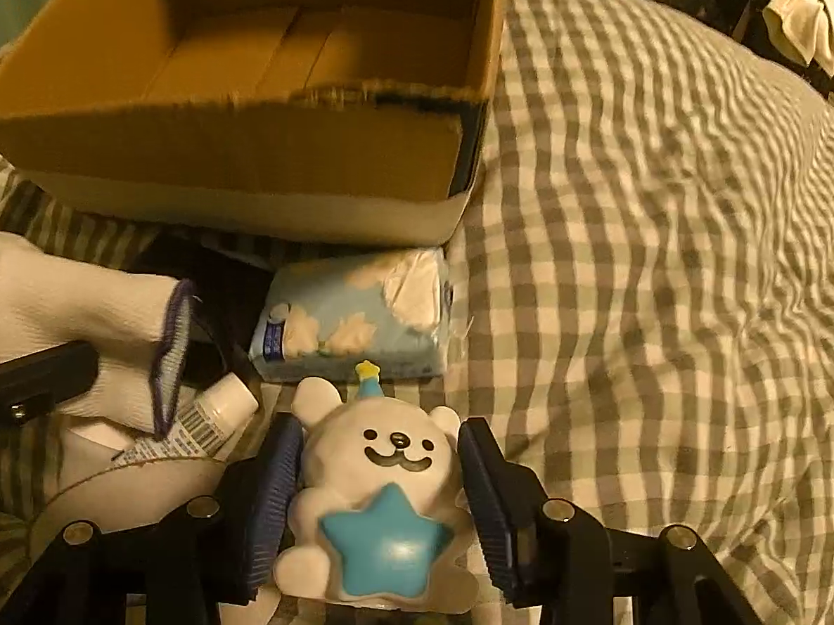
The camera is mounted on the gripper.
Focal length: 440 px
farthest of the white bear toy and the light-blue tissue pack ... The light-blue tissue pack.
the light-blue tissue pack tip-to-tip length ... 73mm.
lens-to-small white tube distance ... 161mm.
